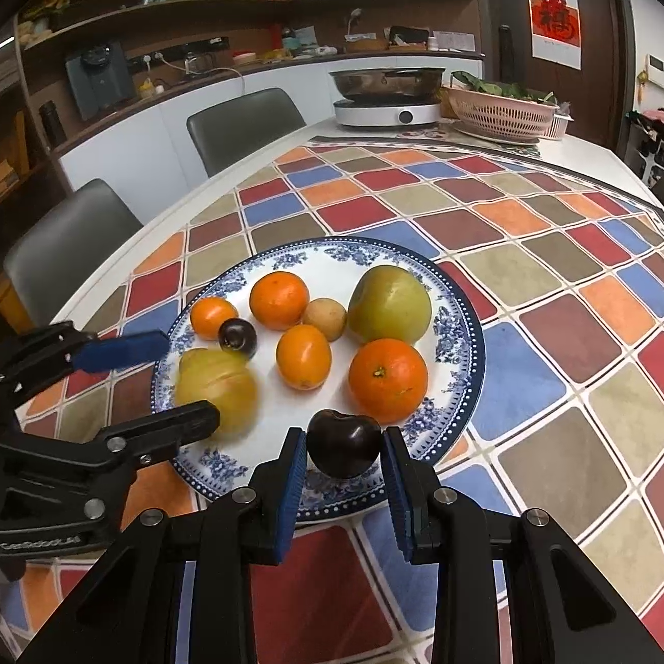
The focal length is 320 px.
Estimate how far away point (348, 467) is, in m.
0.11
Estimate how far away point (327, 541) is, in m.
0.13
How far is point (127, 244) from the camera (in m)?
0.38
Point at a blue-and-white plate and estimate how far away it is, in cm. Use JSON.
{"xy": [331, 266], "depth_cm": 24.2}
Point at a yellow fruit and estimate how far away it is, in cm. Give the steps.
Pixel: (326, 314)
Edges: (308, 304), (343, 329)
Apparent size = sqrt((343 - 308)^2 + (329 - 304)^2) = 43 px
Real size ≈ 2.6 cm
Depth = focal length * real size / apparent size = 320 * 2.6 / 43 = 19.3 cm
